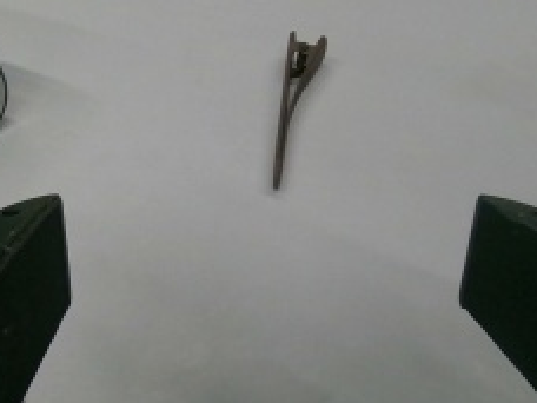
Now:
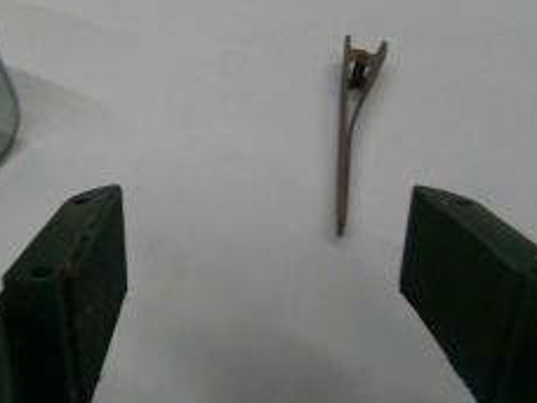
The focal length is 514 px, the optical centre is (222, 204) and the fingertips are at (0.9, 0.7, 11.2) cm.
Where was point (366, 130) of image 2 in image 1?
[305, 111]
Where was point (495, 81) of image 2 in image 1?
[422, 71]
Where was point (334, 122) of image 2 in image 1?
[279, 104]
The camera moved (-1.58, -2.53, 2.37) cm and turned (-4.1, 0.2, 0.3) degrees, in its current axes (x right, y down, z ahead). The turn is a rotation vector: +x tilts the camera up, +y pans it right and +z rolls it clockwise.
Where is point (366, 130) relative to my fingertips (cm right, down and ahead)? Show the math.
Match in image 1: (305, 111)
Lens distortion: small
Corrected for the turn = (305, 111) rotated by (4.1, -0.2, -0.3) degrees = (304, 72)
Parallax in x = 304 - 366 = -62 px
Pixels from centre = 304 - 222 = 82 px
Depth = (focal length * move right - pixels from centre * move ahead) / parallax = (514 * (-1.58) - 82 * 2.37) / (-62) = (-812.12 - 194.34) / (-62) = -1006.46 / (-62) = 16.2 cm
Right of the camera = (x - centre x) * depth / focal length = (366 - 222) * 16.2 / 514 = 4.5 cm
Down from the camera = (y - centre y) * depth / focal length = (130 - 204) * 16.2 / 514 = -2.3 cm
From the fingertips = (right, down, depth) - fingertips = (4.5, -2.3, 16.2) - (0.9, 0.7, 11.2) = (3.6, -3.0, 5.0) cm
Is that point where the fingertips would close? no
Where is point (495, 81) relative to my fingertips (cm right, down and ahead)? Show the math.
Match in image 1: (422, 71)
Lens distortion: small
Corrected for the turn = (422, 71) rotated by (4.1, -0.2, -0.3) degrees = (423, 30)
Parallax in x = 423 - 495 = -72 px
Pixels from centre = 423 - 222 = 201 px
Depth = (focal length * move right - pixels from centre * move ahead) / parallax = (514 * (-1.58) - 201 * 2.37) / (-72) = (-812.12 - 476.37) / (-72) = -1288.49 / (-72) = 17.9 cm
Right of the camera = (x - centre x) * depth / focal length = (495 - 222) * 17.9 / 514 = 9.5 cm
Down from the camera = (y - centre y) * depth / focal length = (81 - 204) * 17.9 / 514 = -4.3 cm
From the fingertips = (right, down, depth) - fingertips = (9.5, -4.3, 17.9) - (0.9, 0.7, 11.2) = (8.6, -5.0, 6.7) cm
Is that point where the fingertips would close? no
